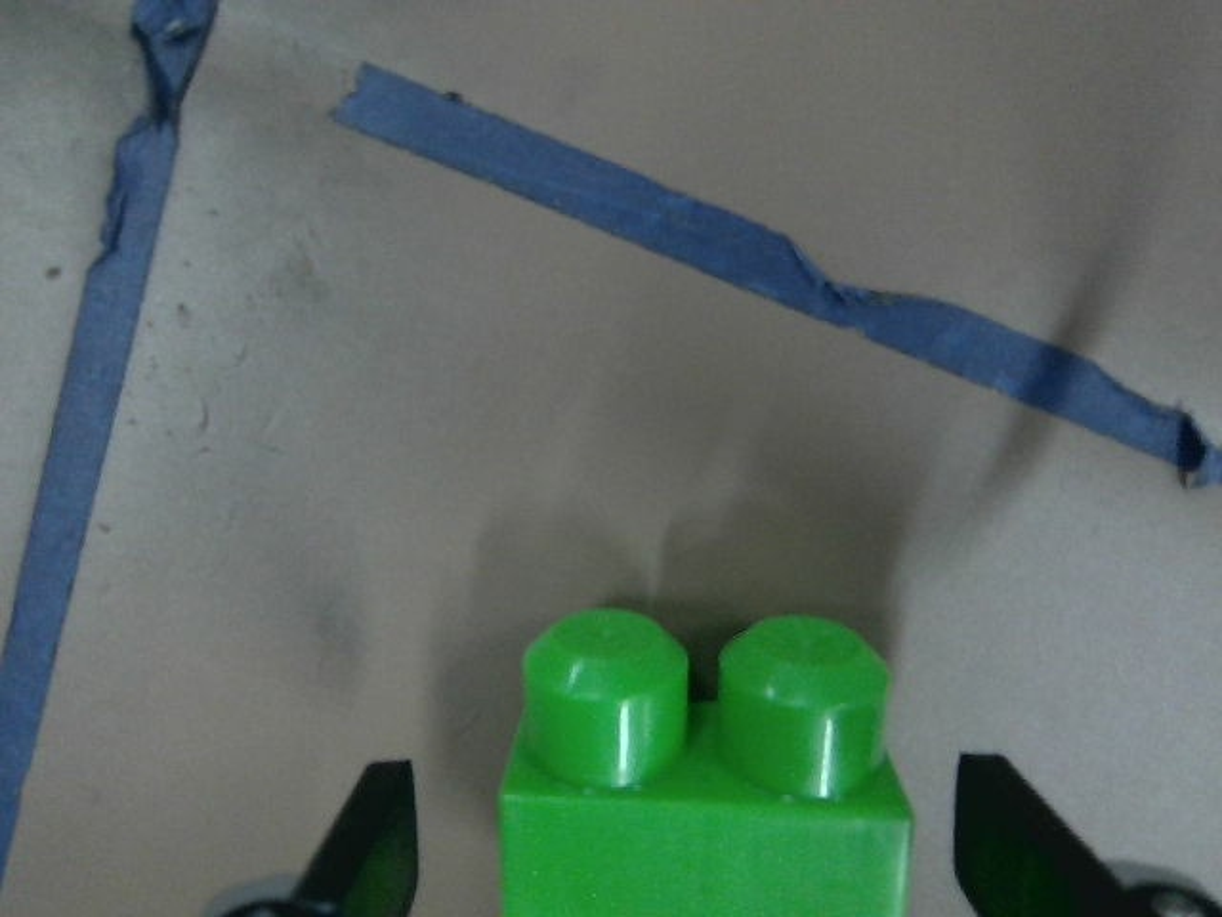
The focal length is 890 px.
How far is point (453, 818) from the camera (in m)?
0.172
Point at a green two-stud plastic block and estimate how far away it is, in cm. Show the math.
Location: (652, 803)
Edges: (510, 763), (888, 763)
Apparent size = 888 - 510 = 378 px
True size ~ 6.0 cm
Depth = focal length * true size / apparent size = 890 * 6.0 / 378 = 14.1 cm
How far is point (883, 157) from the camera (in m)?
0.135
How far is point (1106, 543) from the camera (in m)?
0.149
